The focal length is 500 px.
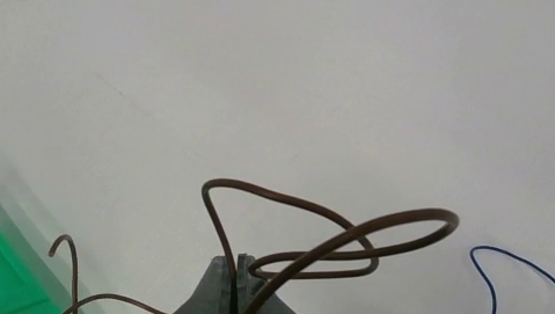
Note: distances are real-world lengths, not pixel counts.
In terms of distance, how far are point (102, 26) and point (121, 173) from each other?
0.472ft

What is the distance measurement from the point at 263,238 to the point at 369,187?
0.252 ft

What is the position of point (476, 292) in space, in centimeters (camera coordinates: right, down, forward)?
(11.6, 8.0, 29.5)

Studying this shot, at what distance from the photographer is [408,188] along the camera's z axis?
12.89 inches

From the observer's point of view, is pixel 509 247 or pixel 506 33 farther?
pixel 506 33

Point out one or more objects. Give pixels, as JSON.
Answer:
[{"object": "dark brown wire", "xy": [330, 247]}, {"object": "blue wire", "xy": [538, 268]}]

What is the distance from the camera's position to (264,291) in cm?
10.5

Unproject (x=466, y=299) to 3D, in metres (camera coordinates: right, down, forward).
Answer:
(0.110, 0.084, 0.294)

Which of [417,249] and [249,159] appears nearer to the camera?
[417,249]

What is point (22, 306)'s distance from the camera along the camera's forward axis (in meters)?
0.297

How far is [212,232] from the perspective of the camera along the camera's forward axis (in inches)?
13.38

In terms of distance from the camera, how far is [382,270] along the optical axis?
0.310m

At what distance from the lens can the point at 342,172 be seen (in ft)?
1.116

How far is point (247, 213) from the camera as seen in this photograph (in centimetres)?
34.1

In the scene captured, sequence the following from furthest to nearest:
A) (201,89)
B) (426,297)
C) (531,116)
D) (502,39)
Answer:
(201,89)
(502,39)
(531,116)
(426,297)

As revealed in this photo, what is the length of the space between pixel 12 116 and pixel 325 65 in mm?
266

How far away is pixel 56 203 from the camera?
37.3 cm

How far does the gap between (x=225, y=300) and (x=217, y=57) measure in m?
0.316
